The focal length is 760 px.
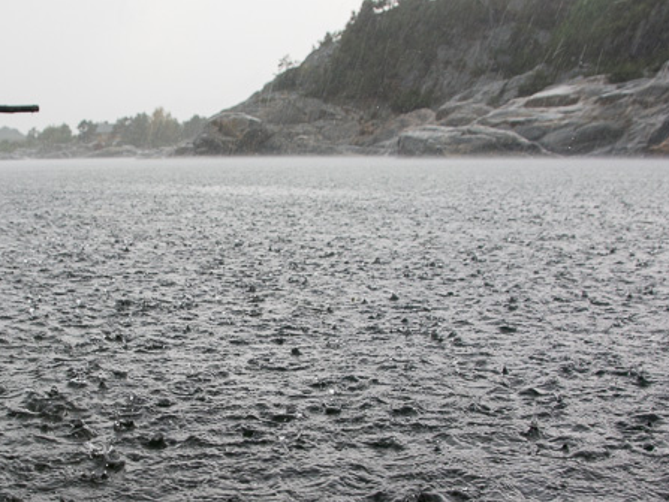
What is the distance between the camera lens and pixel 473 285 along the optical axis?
571 inches

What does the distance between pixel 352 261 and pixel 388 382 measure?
28.1ft

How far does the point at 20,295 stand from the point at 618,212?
2178 cm

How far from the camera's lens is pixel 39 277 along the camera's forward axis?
47.6ft

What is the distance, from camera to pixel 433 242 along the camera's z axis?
20.5 m

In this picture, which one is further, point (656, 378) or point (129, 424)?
point (656, 378)

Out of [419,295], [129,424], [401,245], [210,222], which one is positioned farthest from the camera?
[210,222]

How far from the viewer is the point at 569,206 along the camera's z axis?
101 ft

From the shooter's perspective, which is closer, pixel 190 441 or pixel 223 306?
pixel 190 441

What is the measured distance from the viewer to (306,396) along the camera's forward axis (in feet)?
26.3

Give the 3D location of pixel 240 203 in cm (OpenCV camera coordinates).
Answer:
(-418, -204, 3349)

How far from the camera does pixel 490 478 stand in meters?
6.23

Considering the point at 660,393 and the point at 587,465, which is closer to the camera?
the point at 587,465

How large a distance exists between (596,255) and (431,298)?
6681 mm

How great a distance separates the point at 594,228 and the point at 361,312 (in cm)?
1346

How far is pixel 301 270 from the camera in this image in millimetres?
15839

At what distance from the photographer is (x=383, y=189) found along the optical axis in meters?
40.8

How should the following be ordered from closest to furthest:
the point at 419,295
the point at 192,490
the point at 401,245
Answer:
1. the point at 192,490
2. the point at 419,295
3. the point at 401,245

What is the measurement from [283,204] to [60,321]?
71.8 ft

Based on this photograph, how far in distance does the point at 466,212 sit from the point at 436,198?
20.7 ft

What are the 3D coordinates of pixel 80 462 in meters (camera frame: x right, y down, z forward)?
(-2.13, 1.76, 6.02)

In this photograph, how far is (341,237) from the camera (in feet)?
69.7

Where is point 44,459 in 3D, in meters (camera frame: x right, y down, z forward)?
(-2.44, 1.75, 6.01)
